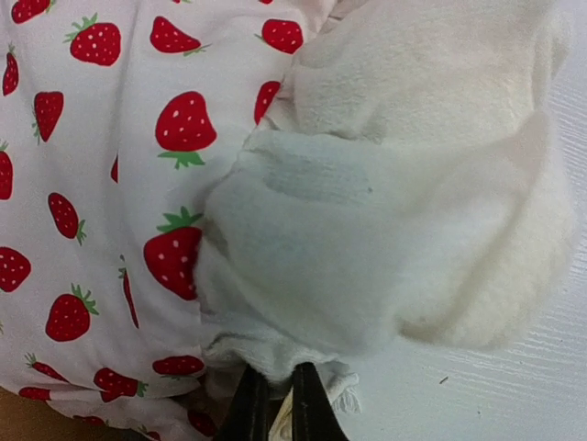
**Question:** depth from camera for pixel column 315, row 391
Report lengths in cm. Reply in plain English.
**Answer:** Pixel column 315, row 391 has a depth from the camera of 7.4 cm.

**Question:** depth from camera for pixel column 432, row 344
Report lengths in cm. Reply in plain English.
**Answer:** Pixel column 432, row 344 has a depth from the camera of 16.7 cm.

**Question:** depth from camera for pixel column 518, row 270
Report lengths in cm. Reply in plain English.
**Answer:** Pixel column 518, row 270 has a depth from the camera of 14.7 cm.

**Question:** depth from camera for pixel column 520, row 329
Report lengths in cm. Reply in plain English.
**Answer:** Pixel column 520, row 329 has a depth from the camera of 14.7 cm.

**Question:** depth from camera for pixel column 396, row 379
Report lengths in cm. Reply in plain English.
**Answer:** Pixel column 396, row 379 has a depth from the camera of 17.2 cm.

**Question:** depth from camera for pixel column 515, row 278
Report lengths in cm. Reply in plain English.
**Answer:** Pixel column 515, row 278 has a depth from the camera of 14.7 cm.

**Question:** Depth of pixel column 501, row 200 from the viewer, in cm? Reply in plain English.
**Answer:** The distance from the camera to pixel column 501, row 200 comes out to 15.1 cm.

